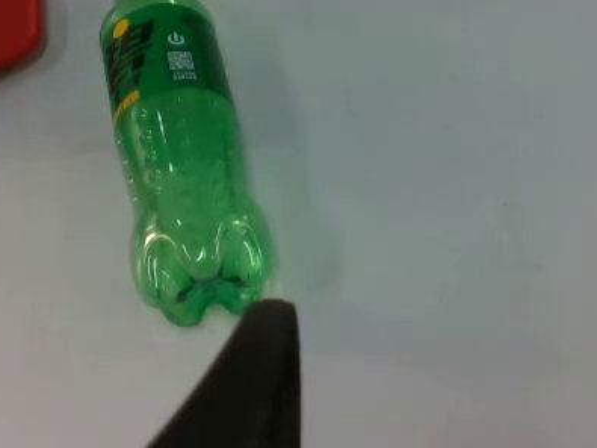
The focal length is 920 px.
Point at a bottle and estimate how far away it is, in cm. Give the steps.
Position in the image: (200, 239)
Endpoints: (115, 140), (234, 110)
Apparent size = sqrt((234 - 115)**2 + (140 - 110)**2) = 123 px
Physical size ~ 5.8 cm
Depth = focal length * physical size / apparent size = 920 * 5.8 / 123 = 43.4 cm
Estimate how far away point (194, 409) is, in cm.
8.9
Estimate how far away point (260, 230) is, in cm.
42.0
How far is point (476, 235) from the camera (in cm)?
45.4
